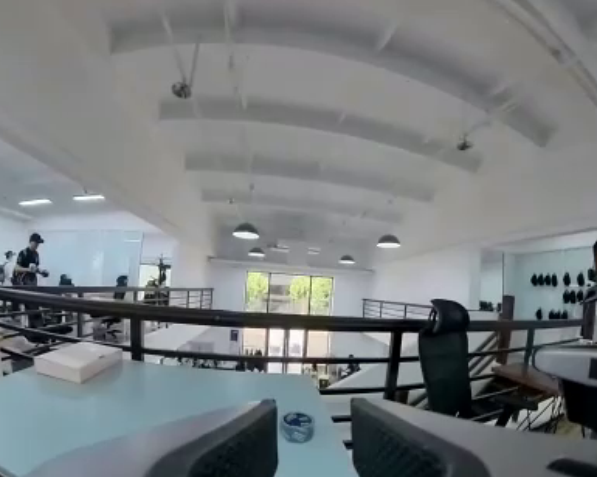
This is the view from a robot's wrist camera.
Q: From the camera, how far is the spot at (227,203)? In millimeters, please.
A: 6095
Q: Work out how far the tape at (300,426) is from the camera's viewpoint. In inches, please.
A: 18.0
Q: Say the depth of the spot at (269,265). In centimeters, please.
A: 685.5
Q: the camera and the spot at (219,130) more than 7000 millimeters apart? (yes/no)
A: no
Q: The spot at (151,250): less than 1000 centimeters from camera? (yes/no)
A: yes
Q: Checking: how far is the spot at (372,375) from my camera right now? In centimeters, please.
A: 248.0
